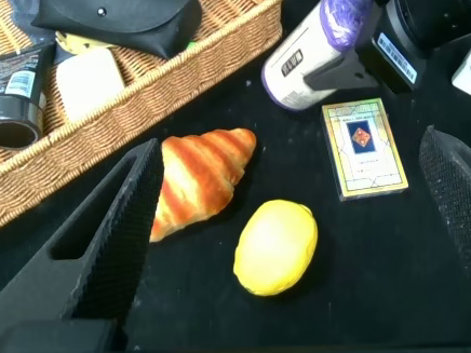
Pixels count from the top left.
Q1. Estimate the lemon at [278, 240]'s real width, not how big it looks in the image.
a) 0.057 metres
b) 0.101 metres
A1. a

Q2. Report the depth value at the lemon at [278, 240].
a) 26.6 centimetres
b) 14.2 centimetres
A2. a

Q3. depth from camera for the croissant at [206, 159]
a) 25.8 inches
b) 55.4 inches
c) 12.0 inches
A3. c

